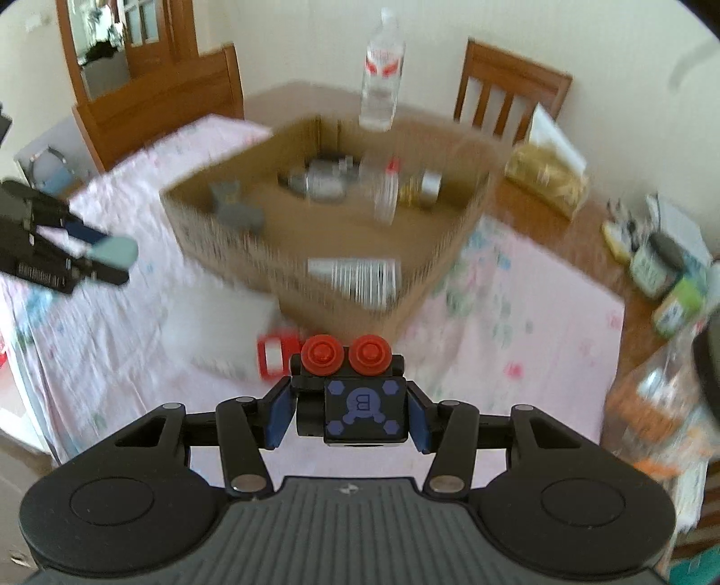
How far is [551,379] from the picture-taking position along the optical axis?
0.848ft

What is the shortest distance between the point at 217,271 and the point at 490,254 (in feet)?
0.942

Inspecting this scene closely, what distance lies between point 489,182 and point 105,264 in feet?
1.186

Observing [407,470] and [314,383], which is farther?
[407,470]

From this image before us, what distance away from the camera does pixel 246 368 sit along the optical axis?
232mm

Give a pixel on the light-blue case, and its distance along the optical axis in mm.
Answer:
[114,250], 228 mm

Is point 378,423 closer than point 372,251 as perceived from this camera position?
Yes

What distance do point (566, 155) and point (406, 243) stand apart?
285 mm

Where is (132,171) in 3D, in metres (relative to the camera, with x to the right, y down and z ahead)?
(-0.352, -0.224, 0.430)

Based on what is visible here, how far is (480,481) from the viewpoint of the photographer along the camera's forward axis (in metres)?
0.208

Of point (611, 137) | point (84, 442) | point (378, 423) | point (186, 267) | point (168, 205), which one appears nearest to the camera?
point (378, 423)

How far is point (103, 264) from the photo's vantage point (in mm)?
204

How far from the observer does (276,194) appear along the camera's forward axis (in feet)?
1.207

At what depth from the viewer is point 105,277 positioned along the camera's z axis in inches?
8.03

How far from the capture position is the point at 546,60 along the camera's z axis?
748 millimetres

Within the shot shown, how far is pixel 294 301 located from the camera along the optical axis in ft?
0.806

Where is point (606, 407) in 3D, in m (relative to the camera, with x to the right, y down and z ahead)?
(0.242, 0.092, 0.235)

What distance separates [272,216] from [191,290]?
0.135 m

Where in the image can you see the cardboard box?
(341,279)
